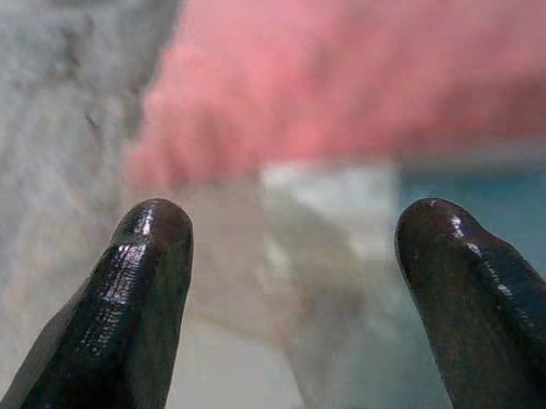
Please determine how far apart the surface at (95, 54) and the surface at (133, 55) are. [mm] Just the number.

80

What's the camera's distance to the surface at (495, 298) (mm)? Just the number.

66

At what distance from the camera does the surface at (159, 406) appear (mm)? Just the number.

80

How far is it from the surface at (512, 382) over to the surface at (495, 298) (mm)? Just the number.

12

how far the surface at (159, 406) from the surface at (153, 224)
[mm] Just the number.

33

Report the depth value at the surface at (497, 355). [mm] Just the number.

65

